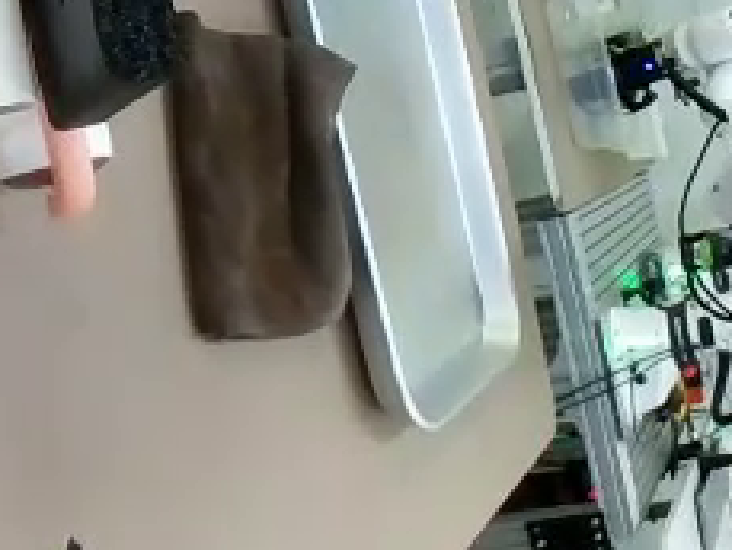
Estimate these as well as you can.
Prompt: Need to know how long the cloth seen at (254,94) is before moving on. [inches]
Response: 7in

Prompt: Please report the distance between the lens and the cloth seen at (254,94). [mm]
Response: 622mm

